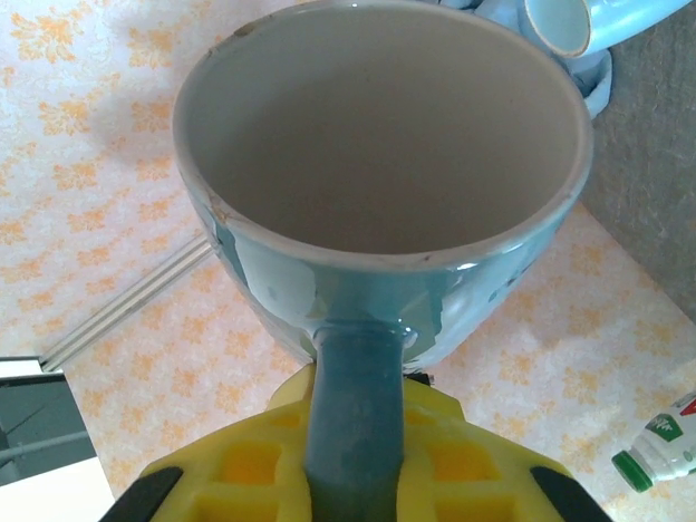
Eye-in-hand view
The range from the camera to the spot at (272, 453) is 7.0 centimetres.
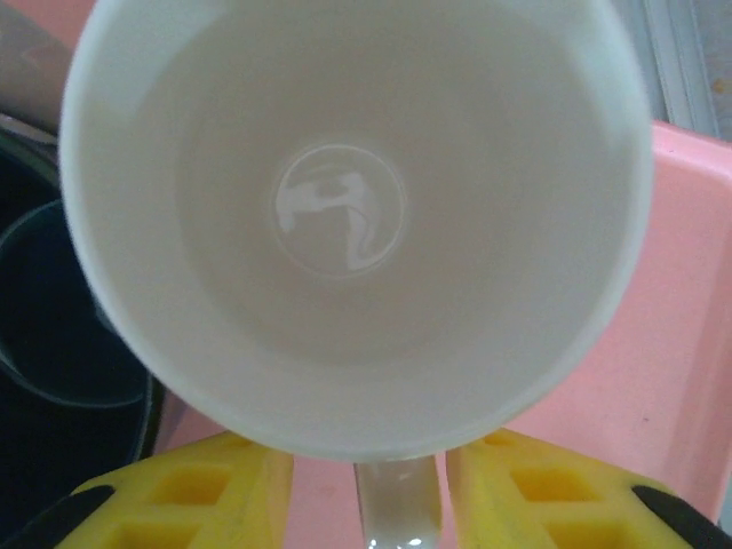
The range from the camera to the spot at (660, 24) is 19.7 centimetres.
